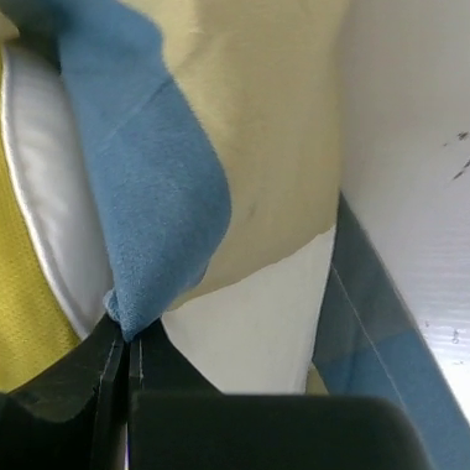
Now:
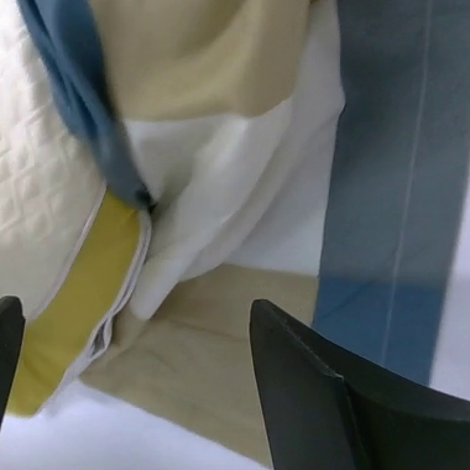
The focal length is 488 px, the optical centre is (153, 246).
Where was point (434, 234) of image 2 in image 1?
out of view
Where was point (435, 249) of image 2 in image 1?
out of view
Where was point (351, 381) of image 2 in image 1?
on the gripper
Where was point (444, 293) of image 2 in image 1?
out of view
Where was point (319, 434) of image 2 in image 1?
on the gripper
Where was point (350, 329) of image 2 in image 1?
out of view
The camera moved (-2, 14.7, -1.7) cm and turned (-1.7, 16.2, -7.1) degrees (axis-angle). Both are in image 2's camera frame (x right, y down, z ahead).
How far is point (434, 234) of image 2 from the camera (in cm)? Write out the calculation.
In image 1: out of view, so can't triangulate
Depth by eye: about 21.2 cm
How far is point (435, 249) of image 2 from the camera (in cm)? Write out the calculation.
In image 1: out of view, so can't triangulate
Depth by eye: about 21.3 cm
